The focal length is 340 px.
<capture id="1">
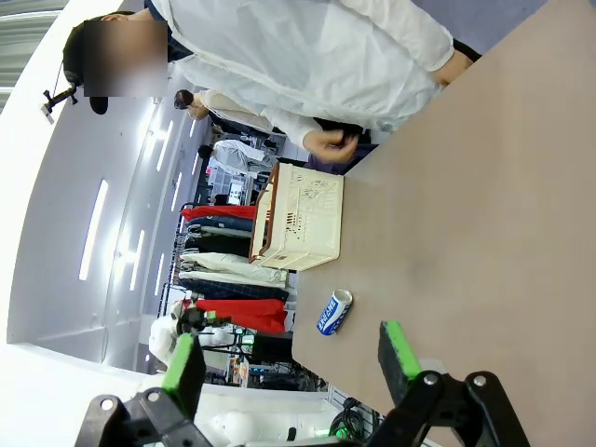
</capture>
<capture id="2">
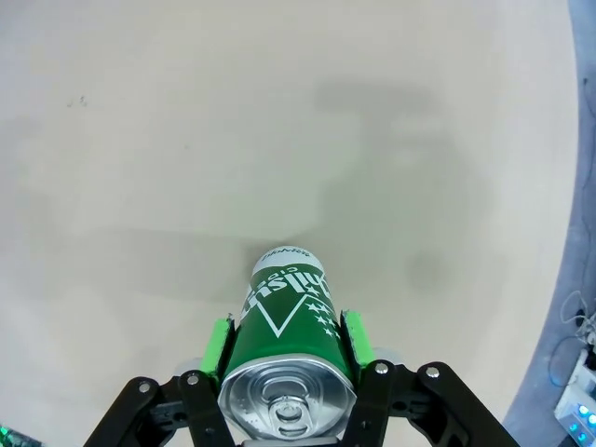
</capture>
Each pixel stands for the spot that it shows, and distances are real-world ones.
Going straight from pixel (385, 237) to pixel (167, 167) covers 16 cm.
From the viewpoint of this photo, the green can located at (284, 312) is 12 cm away.
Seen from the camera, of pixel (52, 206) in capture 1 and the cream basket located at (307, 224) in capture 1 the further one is pixel (52, 206) in capture 1.
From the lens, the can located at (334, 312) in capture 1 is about 80 cm away.
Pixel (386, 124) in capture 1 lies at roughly 78 cm from the camera.
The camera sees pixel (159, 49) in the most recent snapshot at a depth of 20 cm.
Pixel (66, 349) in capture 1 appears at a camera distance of 266 cm.
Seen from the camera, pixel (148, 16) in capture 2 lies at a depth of 19 cm.
